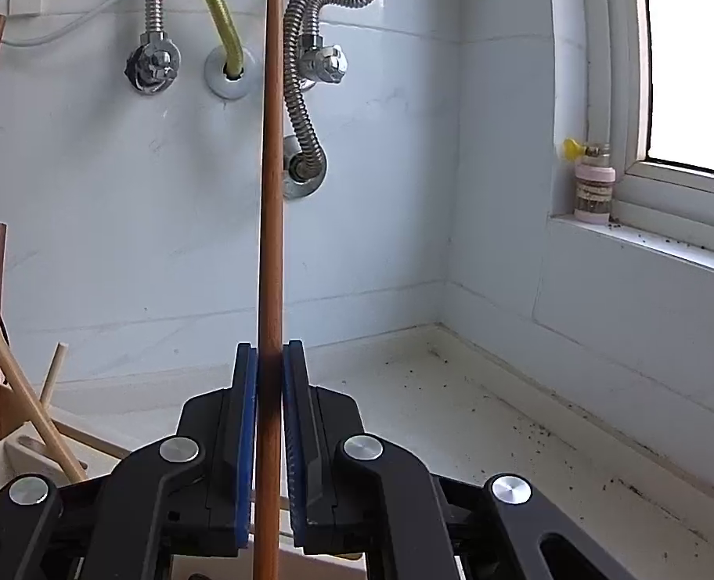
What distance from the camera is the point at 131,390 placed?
45.1 centimetres

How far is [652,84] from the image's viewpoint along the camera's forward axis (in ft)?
1.361

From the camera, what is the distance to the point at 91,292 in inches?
16.11

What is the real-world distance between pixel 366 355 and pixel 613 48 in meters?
0.462

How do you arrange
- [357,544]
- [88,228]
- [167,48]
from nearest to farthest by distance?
1. [357,544]
2. [167,48]
3. [88,228]

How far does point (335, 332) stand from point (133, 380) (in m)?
0.237

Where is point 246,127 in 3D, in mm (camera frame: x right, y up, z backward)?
(-103, 155, -433)

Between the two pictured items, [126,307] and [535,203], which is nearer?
[126,307]

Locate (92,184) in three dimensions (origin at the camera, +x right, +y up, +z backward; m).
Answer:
(-0.235, 0.093, -0.377)

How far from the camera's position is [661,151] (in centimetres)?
43.0

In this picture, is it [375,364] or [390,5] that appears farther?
[375,364]

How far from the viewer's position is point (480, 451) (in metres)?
0.451

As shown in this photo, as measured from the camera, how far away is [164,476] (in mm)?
70

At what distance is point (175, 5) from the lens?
355mm

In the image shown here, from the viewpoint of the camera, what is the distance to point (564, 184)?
468mm

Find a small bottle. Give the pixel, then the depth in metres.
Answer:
(593, 192), 0.445 metres

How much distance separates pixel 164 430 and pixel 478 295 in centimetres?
38.8

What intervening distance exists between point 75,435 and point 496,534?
180 millimetres
